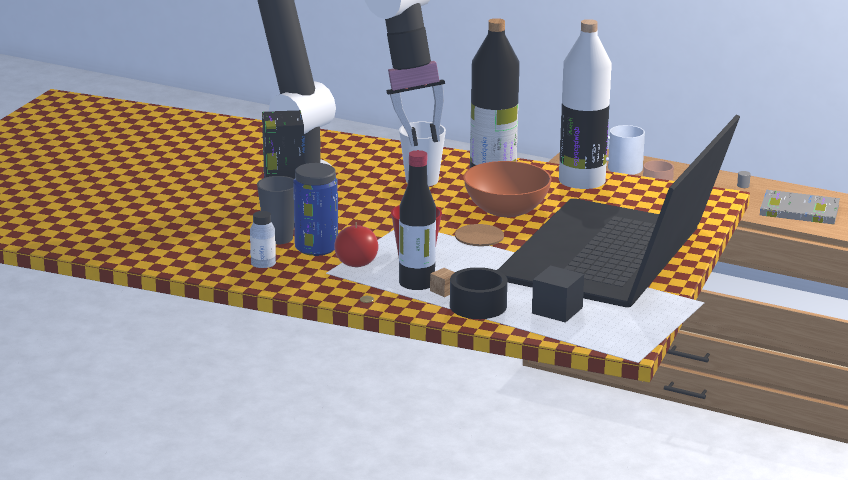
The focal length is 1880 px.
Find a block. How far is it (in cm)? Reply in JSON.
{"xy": [557, 293], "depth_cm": 300.1}
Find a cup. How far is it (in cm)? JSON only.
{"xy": [278, 205], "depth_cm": 323.8}
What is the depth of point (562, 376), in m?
4.75
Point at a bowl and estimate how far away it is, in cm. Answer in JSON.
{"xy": [507, 187], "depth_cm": 346.5}
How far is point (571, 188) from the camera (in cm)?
351.3
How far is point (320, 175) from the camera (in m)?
3.18
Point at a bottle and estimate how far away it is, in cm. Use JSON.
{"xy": [585, 111], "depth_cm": 344.8}
